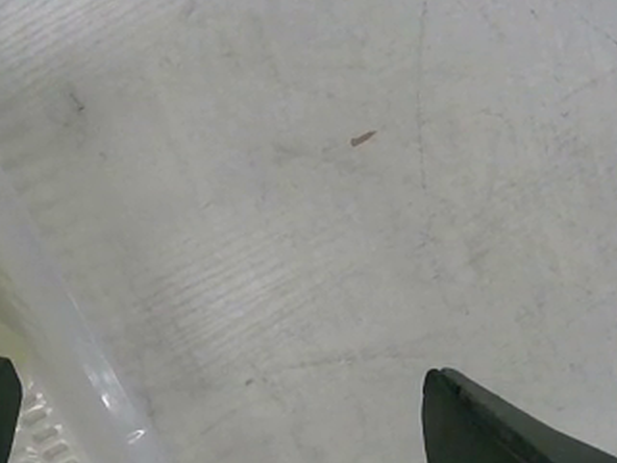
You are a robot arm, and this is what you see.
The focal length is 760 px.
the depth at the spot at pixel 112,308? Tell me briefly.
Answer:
Maybe 0.324 metres.
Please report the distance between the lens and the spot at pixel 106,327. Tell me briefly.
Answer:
About 0.325 metres.
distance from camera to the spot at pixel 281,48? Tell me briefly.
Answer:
Depth: 0.326 metres.
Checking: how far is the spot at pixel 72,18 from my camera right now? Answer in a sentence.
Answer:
I'd say 0.297 metres.
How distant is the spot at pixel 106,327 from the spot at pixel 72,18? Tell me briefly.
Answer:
Somewhere around 0.129 metres.
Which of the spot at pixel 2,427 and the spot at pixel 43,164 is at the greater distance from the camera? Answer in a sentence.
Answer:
The spot at pixel 43,164 is the farther one.
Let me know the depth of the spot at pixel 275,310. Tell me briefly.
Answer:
Looks like 0.348 metres.
